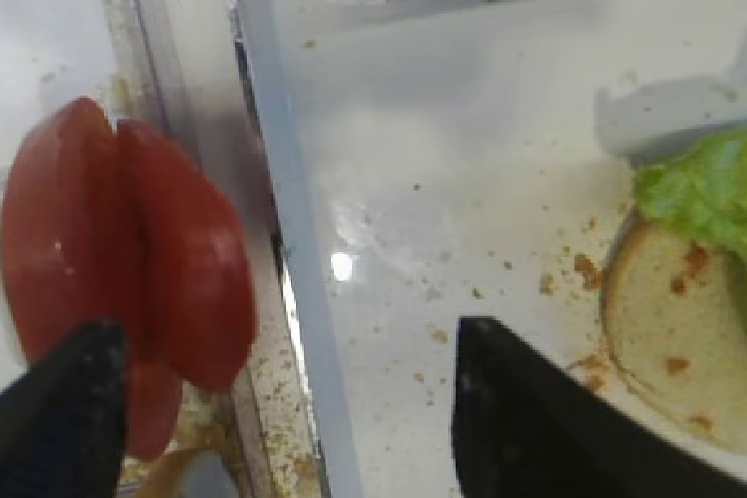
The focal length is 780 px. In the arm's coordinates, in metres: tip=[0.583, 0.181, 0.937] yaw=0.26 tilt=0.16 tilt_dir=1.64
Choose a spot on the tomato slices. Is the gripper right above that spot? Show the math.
Tomato slices: pixel (126, 267)
Going straight down, the gripper lands at: (274, 214)
Error right in the picture ≈ -0.032 m
Error up in the picture ≈ 0.002 m
Picture right, in the arm's axes = (cos(yaw), sin(yaw)) = (cos(0.26), sin(0.26)) = (0.966, 0.257)
Picture up, in the arm's axes = (-sin(yaw), cos(yaw)) = (-0.257, 0.966)
Move = error right * picture right + error up * picture up = -0.032 * (0.966, 0.257) + 0.002 * (-0.257, 0.966) = (-0.031, -0.006) m
Goal = tip + move = (0.583, 0.181) + (-0.031, -0.006) = (0.552, 0.175) m
Distance to move = sqrt((-0.031)^2 + (-0.006)^2) = 0.032 m
Lined up (within 0.02 m)? 0.032 >= 0.02, so no
